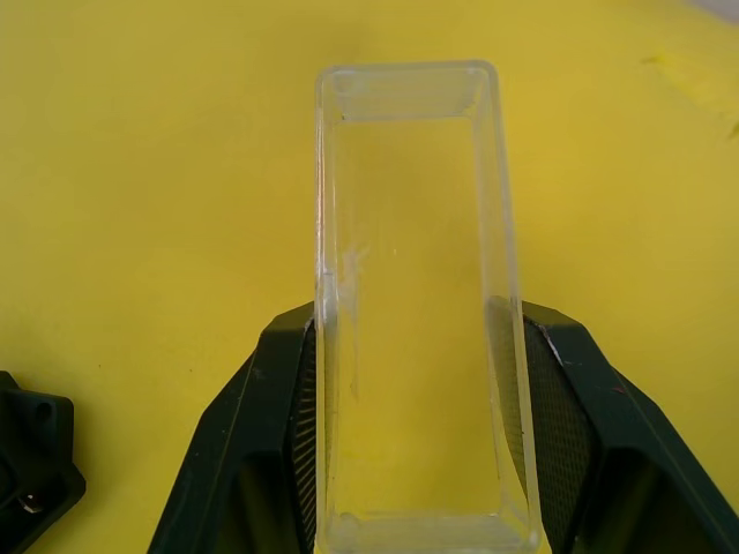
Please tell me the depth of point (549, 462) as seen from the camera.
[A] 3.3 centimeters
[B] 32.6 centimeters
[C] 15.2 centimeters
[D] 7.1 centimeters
[D]
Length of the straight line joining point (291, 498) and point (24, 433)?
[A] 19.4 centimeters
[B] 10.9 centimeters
[B]
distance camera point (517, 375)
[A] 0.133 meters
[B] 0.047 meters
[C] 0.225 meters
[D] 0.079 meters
[D]
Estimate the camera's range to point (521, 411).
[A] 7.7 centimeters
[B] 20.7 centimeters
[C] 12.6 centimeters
[A]
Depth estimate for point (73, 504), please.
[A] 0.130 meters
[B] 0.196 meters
[A]
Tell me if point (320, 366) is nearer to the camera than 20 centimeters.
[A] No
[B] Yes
[B]
